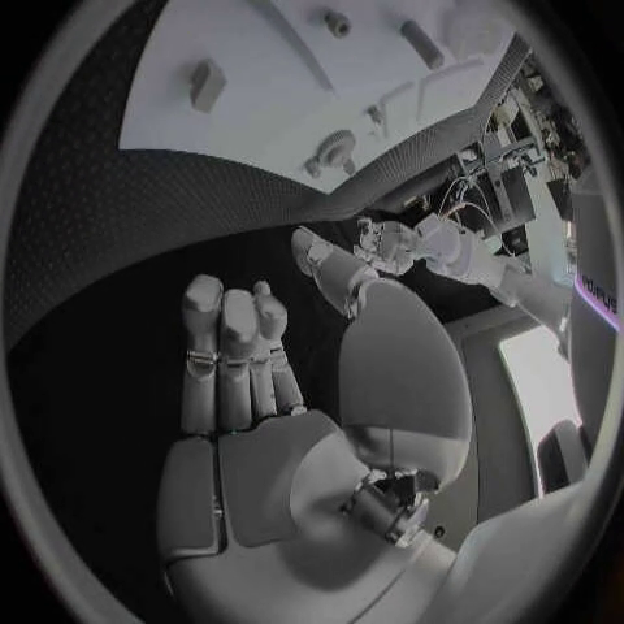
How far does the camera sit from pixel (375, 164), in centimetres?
Pixel (375, 164) sits about 33.8 centimetres away.
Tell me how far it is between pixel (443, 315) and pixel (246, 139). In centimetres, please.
Somewhere around 300.8 centimetres.
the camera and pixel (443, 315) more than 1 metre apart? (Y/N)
Y
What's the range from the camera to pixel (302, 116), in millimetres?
138 millimetres from the camera.
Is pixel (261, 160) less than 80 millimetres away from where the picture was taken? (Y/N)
N
